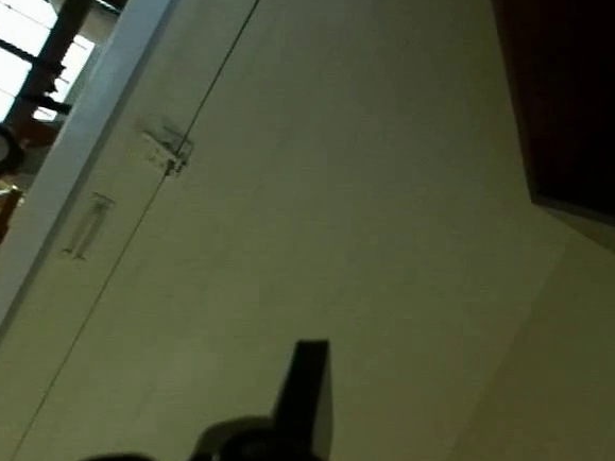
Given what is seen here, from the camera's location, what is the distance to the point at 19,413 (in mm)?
1063

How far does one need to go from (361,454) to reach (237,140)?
485 millimetres

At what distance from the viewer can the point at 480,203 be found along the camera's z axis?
108.4 cm

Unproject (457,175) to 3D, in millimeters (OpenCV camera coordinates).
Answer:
(210, -77, 1076)

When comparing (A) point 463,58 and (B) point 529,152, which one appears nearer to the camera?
(B) point 529,152

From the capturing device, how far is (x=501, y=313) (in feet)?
3.653

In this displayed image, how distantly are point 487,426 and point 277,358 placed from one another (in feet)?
1.035

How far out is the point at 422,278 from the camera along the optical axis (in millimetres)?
1097

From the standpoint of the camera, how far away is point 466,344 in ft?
3.665

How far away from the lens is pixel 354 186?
1070mm

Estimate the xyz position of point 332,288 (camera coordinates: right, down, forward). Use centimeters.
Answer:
(3.7, 8.1, 109.0)

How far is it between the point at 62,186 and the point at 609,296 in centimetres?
70.3

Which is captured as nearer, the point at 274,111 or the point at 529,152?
the point at 529,152

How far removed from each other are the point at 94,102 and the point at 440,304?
0.530 meters

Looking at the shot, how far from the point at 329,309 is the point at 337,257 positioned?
2.95 inches

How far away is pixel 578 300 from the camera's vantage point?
1.013 m

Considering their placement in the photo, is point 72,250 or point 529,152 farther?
point 72,250

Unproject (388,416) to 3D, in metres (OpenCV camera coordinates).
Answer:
(0.119, 0.274, 1.126)

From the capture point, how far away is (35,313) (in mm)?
1050

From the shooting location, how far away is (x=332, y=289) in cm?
108.9

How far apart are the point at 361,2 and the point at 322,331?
449 mm
